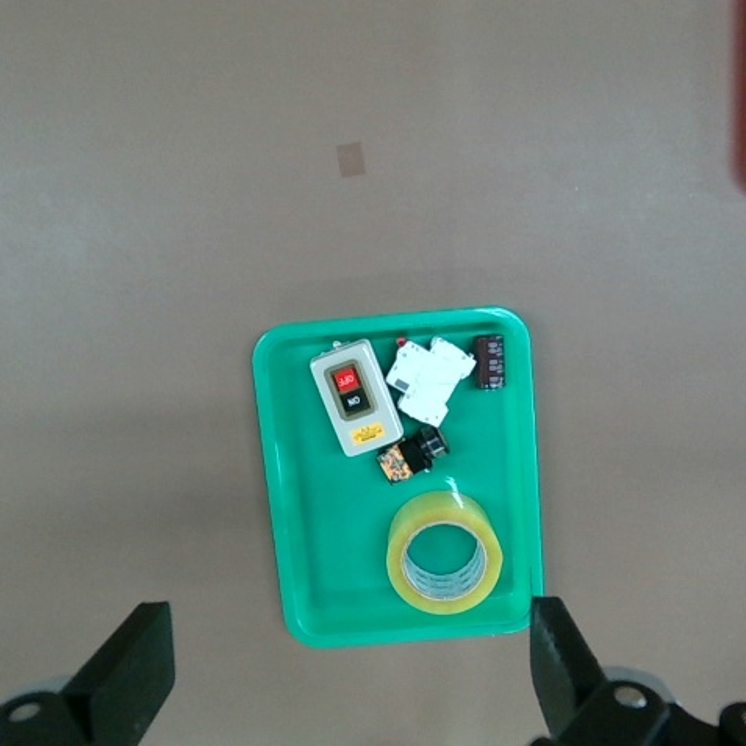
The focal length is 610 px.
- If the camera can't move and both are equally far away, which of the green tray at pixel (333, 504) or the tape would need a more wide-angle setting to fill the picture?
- The green tray.
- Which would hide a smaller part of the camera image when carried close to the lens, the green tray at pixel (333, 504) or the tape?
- The tape.
